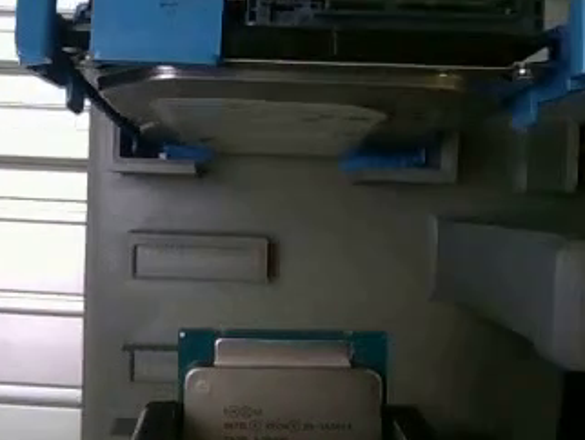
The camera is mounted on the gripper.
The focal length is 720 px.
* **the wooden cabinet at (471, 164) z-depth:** not visible
* **camera depth of point (173, 22):** 138 millimetres
* **range to point (255, 8):** 146 millimetres
* **can see the blue bracket:** true
* **cpu position in the image:** (280, 435)
